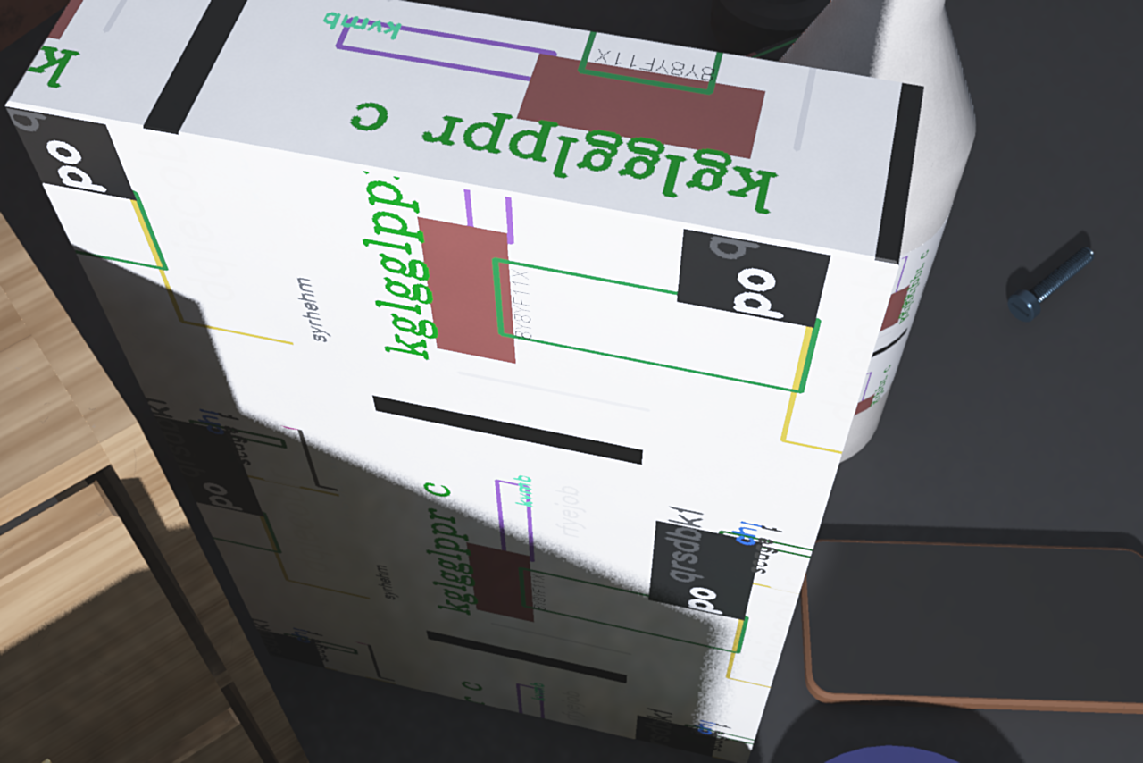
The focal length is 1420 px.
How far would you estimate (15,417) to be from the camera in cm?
32.1

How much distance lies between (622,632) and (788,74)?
0.22 m

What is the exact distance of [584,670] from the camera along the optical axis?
0.52 metres

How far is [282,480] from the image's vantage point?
44.4 centimetres

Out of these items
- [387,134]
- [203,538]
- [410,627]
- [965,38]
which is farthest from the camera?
[965,38]

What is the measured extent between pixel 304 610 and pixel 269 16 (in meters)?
0.27

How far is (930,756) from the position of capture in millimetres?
537

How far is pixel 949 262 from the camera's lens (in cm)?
69.5

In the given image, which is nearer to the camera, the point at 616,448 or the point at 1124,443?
the point at 616,448

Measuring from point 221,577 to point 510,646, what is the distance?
157mm

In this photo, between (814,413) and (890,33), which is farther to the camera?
(890,33)

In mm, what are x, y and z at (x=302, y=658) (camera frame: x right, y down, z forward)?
(-110, 113, 579)

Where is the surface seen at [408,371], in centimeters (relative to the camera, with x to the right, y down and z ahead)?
(-4.3, -0.3, 37.1)

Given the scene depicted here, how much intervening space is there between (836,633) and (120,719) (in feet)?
0.99

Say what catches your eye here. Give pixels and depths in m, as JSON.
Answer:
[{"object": "box", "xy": [487, 331], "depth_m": 0.346}]

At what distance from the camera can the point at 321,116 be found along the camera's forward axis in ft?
1.03

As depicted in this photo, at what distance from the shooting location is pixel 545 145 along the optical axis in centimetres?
30.8

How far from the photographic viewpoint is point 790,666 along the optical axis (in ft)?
1.91
